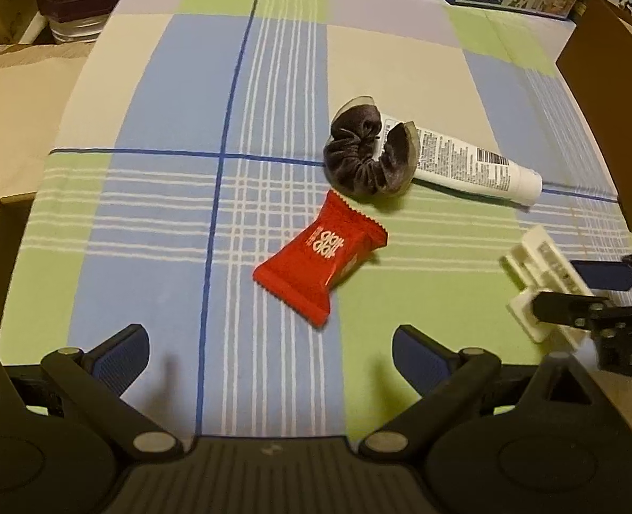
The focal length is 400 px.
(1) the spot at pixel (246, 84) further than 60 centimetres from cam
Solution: No
